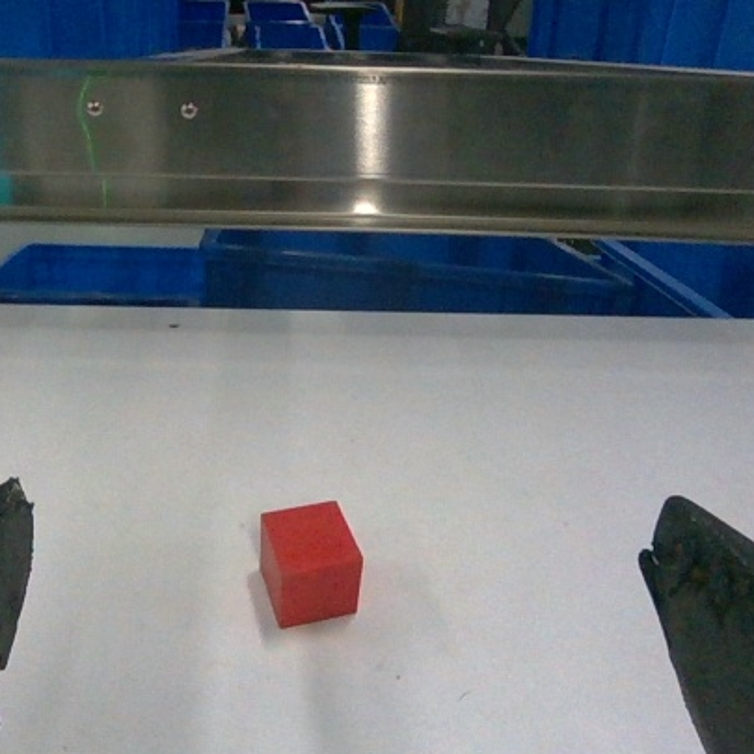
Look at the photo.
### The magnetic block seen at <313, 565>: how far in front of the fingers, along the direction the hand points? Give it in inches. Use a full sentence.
In the gripper's forward direction, the gap from the tips to the magnetic block seen at <313, 565> measures 5.5 in.

